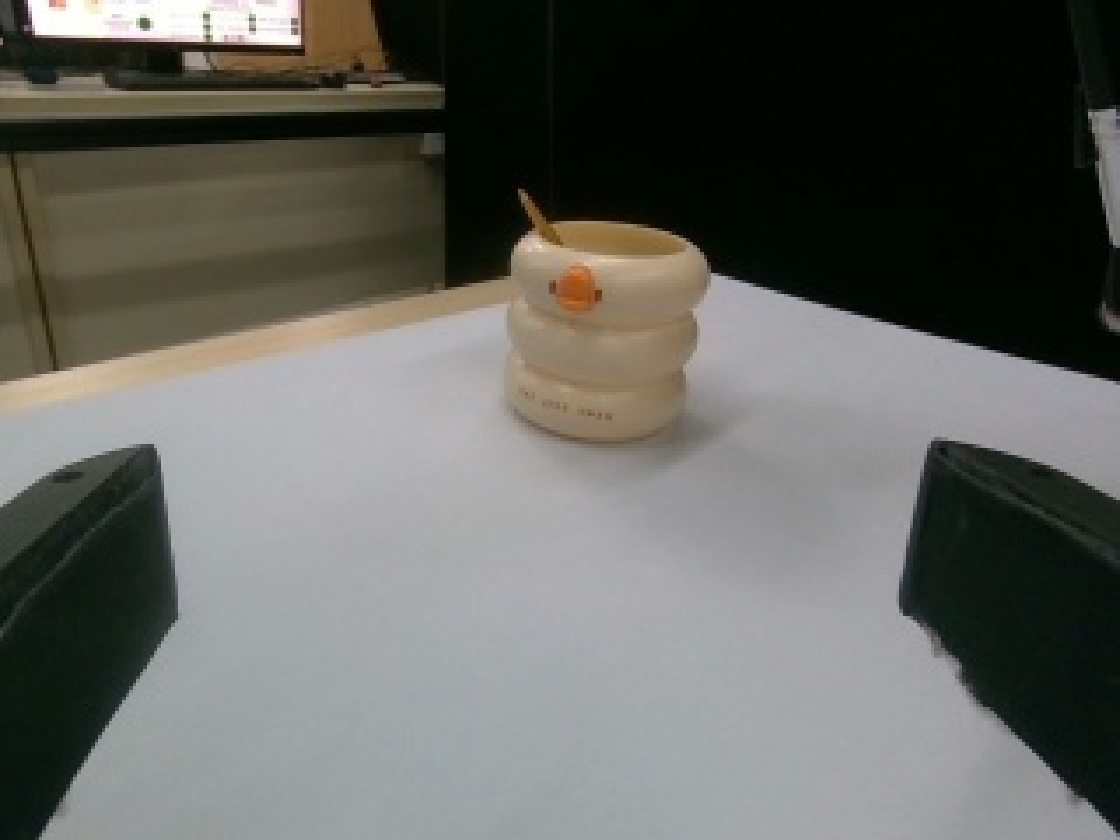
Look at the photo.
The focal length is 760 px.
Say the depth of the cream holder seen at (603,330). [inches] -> 14.6
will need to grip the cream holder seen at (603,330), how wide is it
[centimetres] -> 9.5
